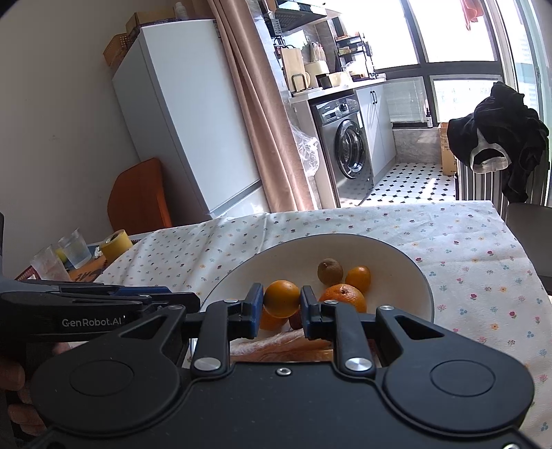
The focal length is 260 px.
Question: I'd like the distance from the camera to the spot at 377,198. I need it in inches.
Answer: 76.4 in.

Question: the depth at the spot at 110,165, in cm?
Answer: Roughly 112.6 cm from the viewpoint.

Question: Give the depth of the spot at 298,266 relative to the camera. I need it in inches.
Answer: Depth: 10.9 in.

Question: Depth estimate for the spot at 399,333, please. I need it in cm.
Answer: The camera is 6.8 cm from the spot at 399,333.

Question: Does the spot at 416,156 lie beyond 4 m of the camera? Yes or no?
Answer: no

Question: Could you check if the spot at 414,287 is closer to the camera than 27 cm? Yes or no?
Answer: yes

